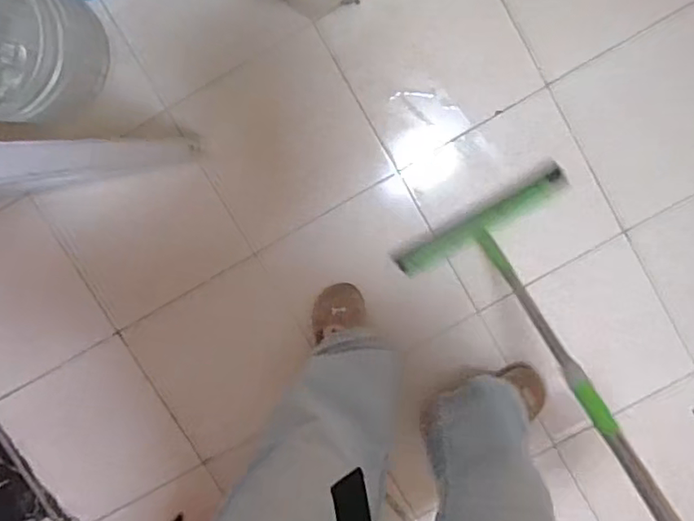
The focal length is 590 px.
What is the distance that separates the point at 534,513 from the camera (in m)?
0.673

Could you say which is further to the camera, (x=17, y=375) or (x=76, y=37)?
(x=17, y=375)

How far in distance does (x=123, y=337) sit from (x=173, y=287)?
5.61 inches

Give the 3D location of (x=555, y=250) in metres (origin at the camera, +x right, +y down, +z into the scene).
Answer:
(0.375, -0.021, 1.045)

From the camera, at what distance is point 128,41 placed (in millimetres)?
1032

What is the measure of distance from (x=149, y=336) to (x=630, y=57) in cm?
104.1

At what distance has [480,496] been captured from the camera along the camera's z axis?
2.387 ft

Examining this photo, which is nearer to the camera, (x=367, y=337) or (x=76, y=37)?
(x=76, y=37)

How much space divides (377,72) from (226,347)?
0.591m

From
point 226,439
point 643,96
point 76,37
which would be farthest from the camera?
point 226,439

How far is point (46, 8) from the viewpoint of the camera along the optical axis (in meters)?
0.798

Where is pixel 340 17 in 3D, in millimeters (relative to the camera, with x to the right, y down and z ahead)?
(-10, -421, 983)

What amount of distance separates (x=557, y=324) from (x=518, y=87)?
42.7 cm

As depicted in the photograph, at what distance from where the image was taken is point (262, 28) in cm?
100.8

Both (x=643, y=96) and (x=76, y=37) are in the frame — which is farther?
(x=643, y=96)

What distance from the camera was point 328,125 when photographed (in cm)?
105.1

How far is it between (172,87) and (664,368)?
3.430 feet

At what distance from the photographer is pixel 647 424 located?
3.644 feet

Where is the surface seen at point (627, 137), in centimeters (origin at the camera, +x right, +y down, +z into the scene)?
(51.2, -22.6, 104.1)

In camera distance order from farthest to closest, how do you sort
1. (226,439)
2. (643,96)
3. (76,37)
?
(226,439), (643,96), (76,37)

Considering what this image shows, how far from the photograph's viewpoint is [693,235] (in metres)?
1.050

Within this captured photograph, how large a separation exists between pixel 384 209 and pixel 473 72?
0.289 meters

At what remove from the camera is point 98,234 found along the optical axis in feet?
3.733
